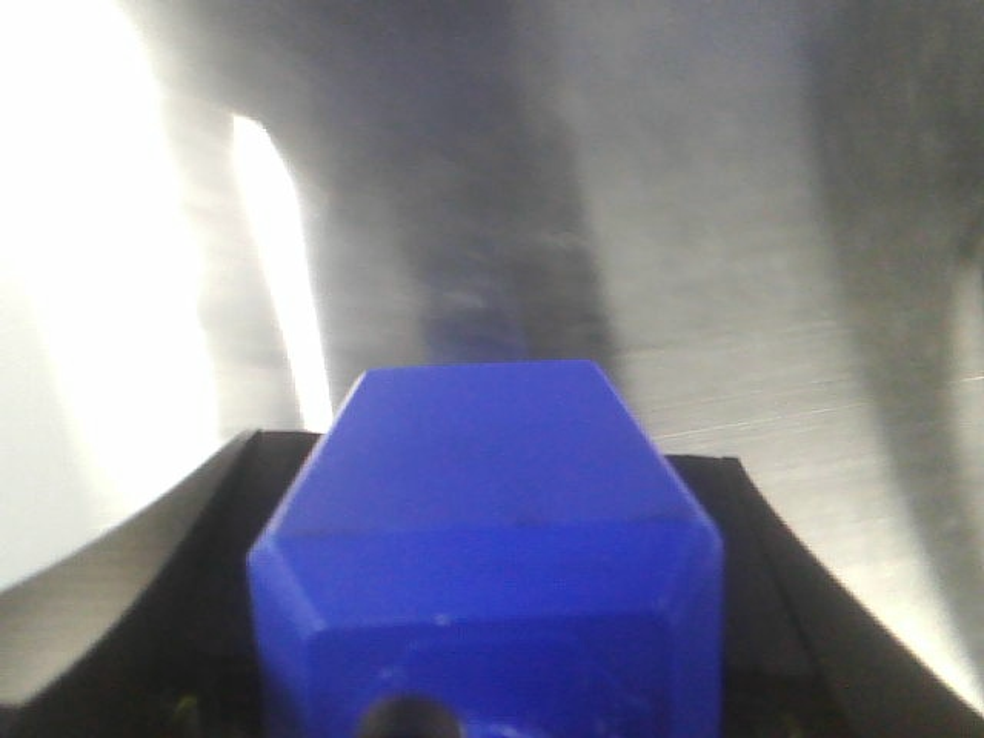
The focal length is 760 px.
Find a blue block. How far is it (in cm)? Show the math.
Location: (486, 549)
Edges: (252, 549), (720, 549)
Size in the image = 720 - 252 = 468 px
True size ~ 4.3 cm
Depth = focal length * true size / size in the image = 760 * 4.3 / 468 = 7.0 cm
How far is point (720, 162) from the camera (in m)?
0.239
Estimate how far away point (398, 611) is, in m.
0.066
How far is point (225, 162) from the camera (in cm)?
23.9
